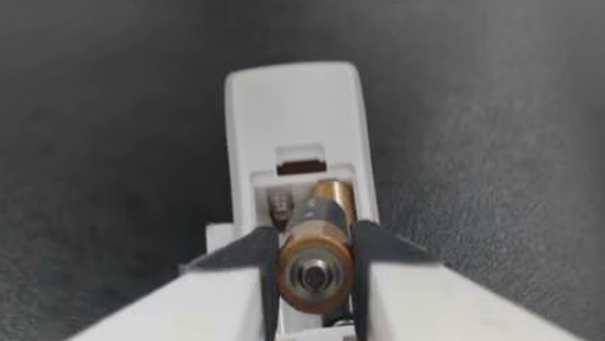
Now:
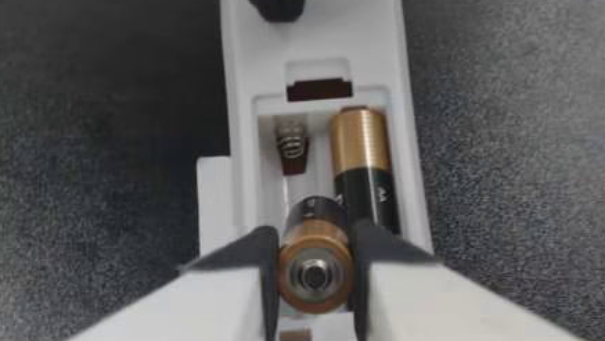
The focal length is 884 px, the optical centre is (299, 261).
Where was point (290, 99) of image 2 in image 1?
[279, 174]
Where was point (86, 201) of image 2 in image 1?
[119, 260]
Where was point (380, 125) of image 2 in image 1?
[348, 194]
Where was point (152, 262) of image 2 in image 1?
hidden
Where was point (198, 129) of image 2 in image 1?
[207, 204]
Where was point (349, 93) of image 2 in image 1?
[324, 170]
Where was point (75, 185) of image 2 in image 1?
[110, 247]
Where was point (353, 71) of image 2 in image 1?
[327, 153]
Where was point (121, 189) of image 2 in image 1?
[147, 250]
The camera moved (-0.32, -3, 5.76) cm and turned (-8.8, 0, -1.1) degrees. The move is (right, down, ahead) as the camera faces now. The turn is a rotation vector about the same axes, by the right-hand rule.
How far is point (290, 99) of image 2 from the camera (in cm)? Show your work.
In image 1: (279, 174)
Lens distortion: small
Without the rotation = (279, 174) rotated by (8.8, 0, 1.1) degrees = (281, 33)
Shift in y = 33 − 99 = -66 px
Pixels from centre = 33 − 261 = -228 px
Depth = (focal length × move down − pixels from centre × move ahead) ÷ shift = (884 × (-3) − (-228) × 5.76) ÷ (-66) = (-2652 − (-1313.28)) ÷ (-66) = -1338.72 ÷ (-66) = 20.3 cm
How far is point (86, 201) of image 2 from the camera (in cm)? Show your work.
In image 1: (119, 260)
Lens distortion: small
Without the rotation = (119, 260) rotated by (8.8, 0, 1.1) degrees = (118, 120)
Shift in y = 120 − 201 = -81 px
Pixels from centre = 120 − 261 = -141 px
Depth = (focal length × move down − pixels from centre × move ahead) ÷ shift = (884 × (-3) − (-141) × 5.76) ÷ (-81) = (-2652 − (-812.16)) ÷ (-81) = -1839.84 ÷ (-81) = 22.7 cm
